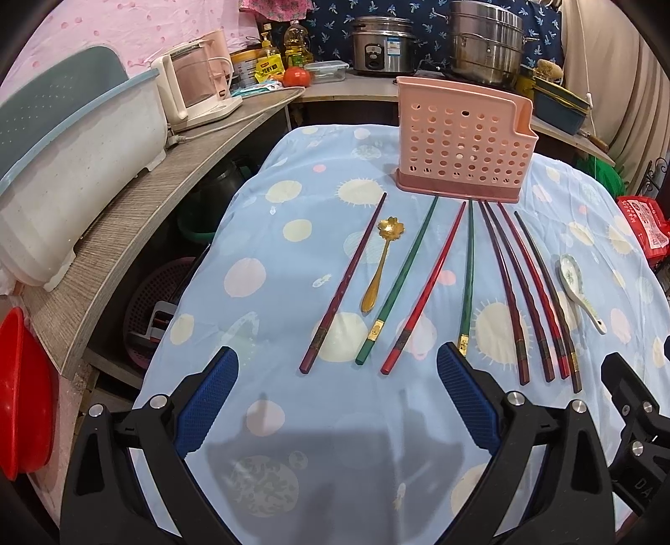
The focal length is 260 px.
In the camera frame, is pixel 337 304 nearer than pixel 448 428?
No

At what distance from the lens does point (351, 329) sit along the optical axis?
0.692ft

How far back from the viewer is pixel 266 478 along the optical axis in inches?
5.29

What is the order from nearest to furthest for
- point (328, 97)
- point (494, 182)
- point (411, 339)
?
point (411, 339), point (494, 182), point (328, 97)

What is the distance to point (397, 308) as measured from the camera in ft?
0.720

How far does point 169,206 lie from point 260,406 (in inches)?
10.46

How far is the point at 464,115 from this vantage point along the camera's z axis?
0.726 feet

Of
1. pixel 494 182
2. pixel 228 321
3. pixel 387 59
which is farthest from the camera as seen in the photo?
pixel 387 59

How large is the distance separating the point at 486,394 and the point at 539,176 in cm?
44.7

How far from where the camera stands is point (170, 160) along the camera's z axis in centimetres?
36.3

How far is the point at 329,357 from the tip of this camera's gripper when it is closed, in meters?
0.074

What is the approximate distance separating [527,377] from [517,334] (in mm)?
41

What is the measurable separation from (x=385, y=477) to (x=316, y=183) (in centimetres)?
34.9

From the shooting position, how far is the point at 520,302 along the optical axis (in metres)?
0.205

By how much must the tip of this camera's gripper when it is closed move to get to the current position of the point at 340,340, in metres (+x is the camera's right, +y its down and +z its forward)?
(0.004, 0.021, 0.076)

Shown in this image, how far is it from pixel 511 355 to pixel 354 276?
16.5cm

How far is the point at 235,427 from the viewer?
0.523 feet

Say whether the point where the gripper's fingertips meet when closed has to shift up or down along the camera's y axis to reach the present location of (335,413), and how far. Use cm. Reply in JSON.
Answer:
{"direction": "down", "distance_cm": 6.8}

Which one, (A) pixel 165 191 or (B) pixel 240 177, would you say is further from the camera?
(B) pixel 240 177

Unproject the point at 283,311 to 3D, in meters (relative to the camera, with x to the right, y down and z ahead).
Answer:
(-0.047, 0.035, 0.226)

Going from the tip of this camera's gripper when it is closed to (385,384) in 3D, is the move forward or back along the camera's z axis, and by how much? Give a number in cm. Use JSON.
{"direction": "forward", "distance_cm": 4.8}

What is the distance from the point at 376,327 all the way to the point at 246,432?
0.133 meters

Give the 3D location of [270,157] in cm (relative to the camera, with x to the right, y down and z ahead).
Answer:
(-12.5, -22.1, 44.9)

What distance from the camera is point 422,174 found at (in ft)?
0.991

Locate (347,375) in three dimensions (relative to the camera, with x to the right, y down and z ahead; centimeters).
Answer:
(0.9, 7.9, 18.6)

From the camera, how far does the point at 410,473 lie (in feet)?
0.433

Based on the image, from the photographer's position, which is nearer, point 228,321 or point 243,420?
point 243,420
